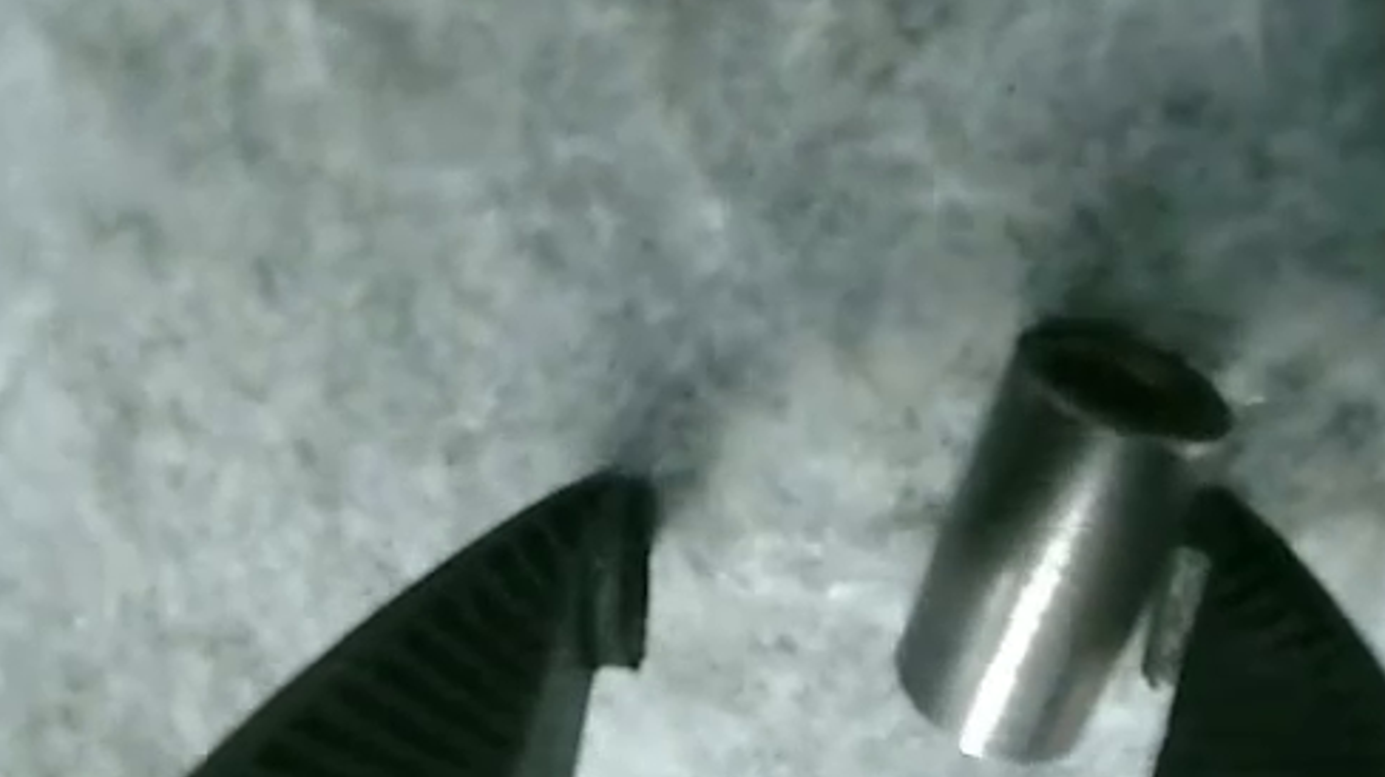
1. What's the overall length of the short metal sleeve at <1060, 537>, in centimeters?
Best guess, 3.5cm.
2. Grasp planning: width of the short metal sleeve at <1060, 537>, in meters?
The short metal sleeve at <1060, 537>: about 0.018m.
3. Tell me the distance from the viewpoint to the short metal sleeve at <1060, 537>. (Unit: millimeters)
It's 97mm away.
